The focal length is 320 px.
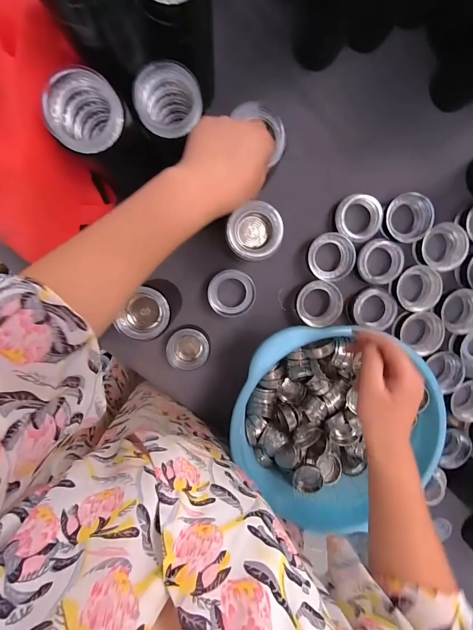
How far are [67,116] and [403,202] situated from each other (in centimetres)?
44.0

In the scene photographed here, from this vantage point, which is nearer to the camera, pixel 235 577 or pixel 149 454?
pixel 235 577

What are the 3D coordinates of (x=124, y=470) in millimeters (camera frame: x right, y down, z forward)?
(-94, 130, 272)

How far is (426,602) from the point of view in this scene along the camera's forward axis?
0.916ft

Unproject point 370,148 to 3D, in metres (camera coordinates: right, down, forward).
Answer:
(0.208, -0.259, 0.503)

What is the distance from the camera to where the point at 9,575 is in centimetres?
17.2

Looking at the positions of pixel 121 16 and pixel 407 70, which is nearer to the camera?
pixel 121 16

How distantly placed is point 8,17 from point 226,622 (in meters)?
0.45

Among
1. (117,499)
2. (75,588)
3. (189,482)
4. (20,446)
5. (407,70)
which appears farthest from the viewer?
(407,70)

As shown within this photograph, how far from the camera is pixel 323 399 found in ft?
1.60

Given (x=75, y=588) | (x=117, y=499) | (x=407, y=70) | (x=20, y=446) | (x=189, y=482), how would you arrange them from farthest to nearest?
(x=407, y=70), (x=189, y=482), (x=117, y=499), (x=20, y=446), (x=75, y=588)

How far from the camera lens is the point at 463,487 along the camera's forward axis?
50.6 cm

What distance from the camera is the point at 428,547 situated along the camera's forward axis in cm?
29.6

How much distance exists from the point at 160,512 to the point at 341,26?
1.938 feet

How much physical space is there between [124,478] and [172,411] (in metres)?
0.22

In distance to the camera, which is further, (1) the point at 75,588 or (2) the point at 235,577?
(2) the point at 235,577

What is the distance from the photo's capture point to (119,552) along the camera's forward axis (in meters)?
0.20

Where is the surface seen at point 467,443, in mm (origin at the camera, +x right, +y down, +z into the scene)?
(383, 212, 537)

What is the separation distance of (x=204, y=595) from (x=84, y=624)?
0.232 feet

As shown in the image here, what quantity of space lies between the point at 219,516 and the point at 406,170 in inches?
21.21

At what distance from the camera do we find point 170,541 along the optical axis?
22.7 centimetres

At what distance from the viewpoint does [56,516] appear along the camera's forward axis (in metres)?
0.21

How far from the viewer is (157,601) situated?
19.7 centimetres
